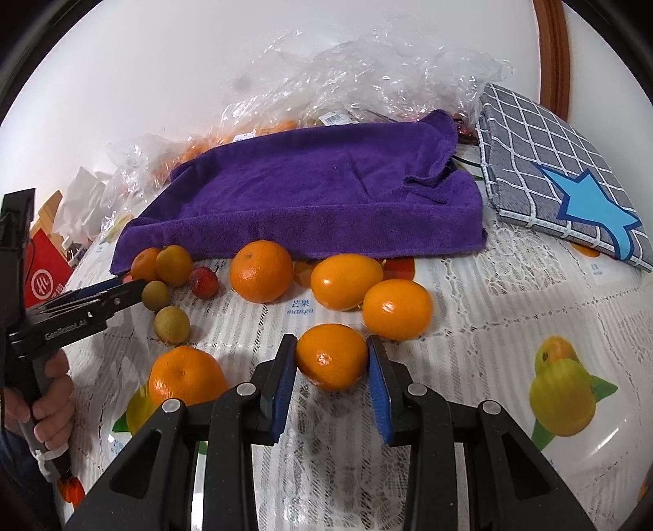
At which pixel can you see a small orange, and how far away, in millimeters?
[332,355], 99 millimeters

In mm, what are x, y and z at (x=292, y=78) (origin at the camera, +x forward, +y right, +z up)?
(335, -67, 349)

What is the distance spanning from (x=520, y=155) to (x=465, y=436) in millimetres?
307

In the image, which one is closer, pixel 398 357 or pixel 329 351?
pixel 329 351

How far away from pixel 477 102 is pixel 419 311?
0.309 metres

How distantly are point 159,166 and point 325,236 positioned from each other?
0.381 metres

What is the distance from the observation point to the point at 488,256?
0.508 ft

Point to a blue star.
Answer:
(563, 188)

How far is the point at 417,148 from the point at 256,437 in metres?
0.309

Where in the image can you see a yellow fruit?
(155, 295)

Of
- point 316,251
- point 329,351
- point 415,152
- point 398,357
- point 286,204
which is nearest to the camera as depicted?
point 329,351

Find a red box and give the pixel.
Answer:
(45, 270)

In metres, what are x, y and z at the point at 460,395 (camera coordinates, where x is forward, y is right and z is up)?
(0.103, 0.064, -0.059)

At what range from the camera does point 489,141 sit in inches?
8.72

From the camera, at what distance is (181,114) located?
0.397 m

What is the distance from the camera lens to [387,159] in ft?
0.864

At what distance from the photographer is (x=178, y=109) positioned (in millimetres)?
388

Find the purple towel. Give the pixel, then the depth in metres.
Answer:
(310, 196), 0.231 metres

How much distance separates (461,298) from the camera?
14.0 centimetres

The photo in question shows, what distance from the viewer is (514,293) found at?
133mm

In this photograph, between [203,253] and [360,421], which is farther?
[203,253]

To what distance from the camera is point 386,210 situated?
0.148 meters
